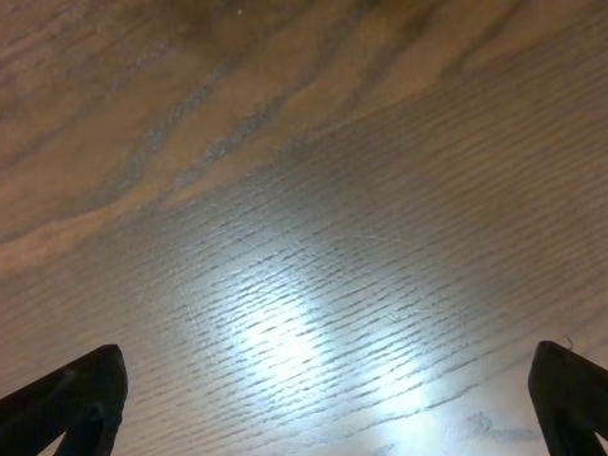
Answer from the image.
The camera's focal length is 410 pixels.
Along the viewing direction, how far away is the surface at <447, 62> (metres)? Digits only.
0.174
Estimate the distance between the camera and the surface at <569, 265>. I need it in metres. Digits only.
0.201
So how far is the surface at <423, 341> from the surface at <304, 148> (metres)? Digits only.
0.120
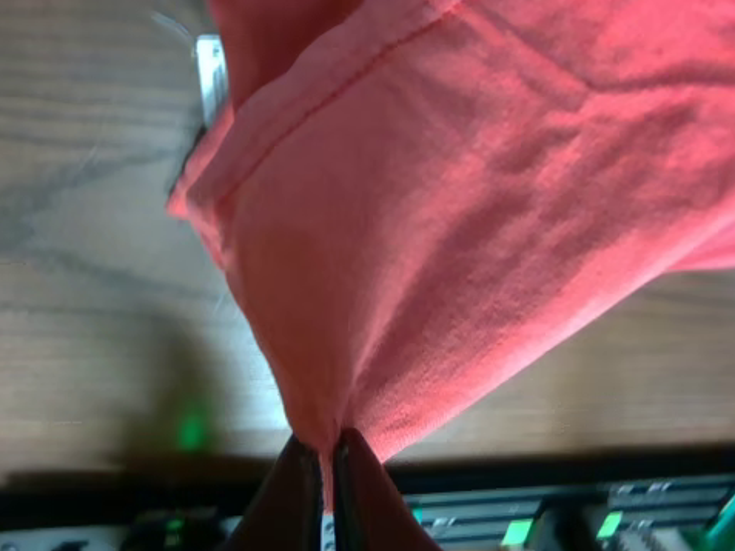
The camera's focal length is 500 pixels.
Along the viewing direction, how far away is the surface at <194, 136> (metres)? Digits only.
0.193
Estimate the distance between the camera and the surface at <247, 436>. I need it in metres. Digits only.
0.281
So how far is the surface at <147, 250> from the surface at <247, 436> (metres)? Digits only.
0.127
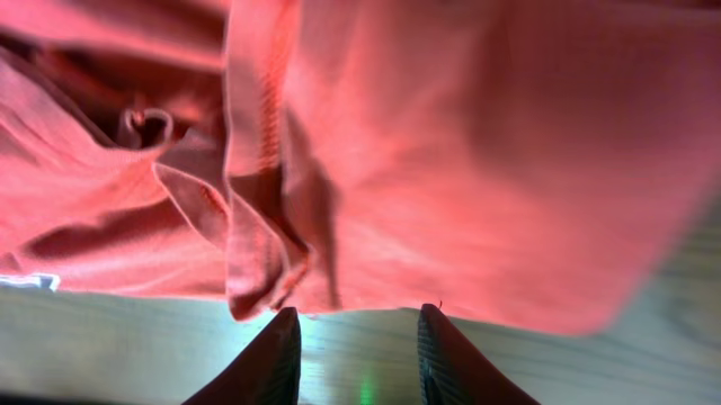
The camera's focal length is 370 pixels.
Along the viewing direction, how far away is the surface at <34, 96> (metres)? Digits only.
0.115
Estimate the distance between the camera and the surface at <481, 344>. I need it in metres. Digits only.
0.242
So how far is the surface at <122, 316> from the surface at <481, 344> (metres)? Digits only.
0.236
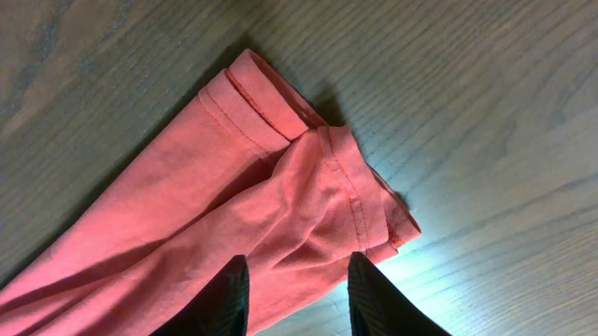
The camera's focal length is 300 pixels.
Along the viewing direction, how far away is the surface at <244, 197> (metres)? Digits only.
0.168
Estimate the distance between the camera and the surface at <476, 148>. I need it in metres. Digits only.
0.183
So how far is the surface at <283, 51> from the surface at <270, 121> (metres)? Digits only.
0.036
